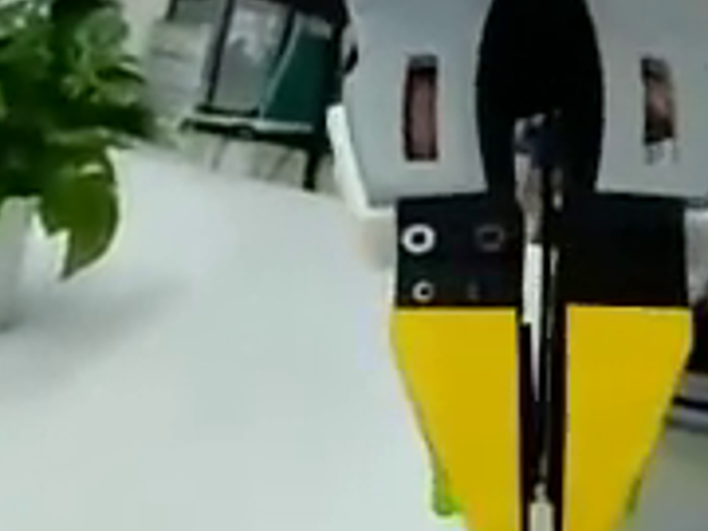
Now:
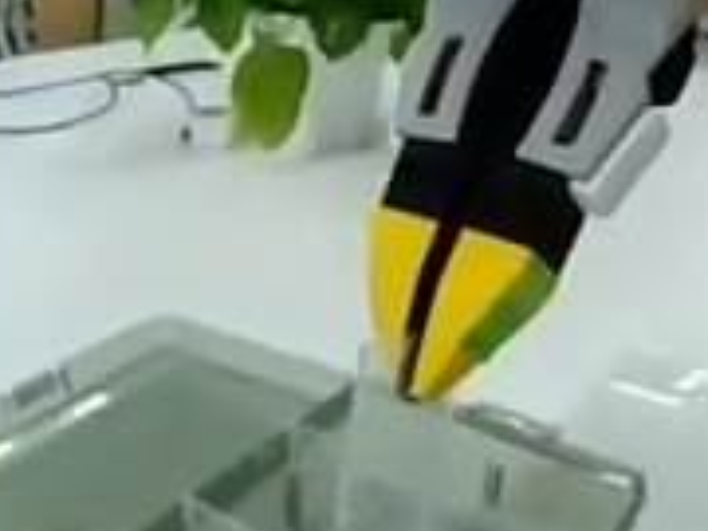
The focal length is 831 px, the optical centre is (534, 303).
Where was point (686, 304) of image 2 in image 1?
[308, 525]
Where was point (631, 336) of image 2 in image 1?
out of view
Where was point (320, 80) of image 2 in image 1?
out of view
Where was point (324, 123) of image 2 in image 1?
out of view
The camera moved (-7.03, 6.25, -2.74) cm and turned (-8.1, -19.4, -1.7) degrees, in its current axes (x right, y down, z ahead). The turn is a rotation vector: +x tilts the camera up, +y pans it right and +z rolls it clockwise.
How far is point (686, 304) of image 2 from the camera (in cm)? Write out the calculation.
In image 1: (308, 525)
Lens distortion: too large to triangulate
Estimated depth ≈ 54.1 cm
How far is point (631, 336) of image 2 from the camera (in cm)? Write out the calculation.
In image 1: out of view, so can't triangulate
Estimated depth ≈ 48.4 cm
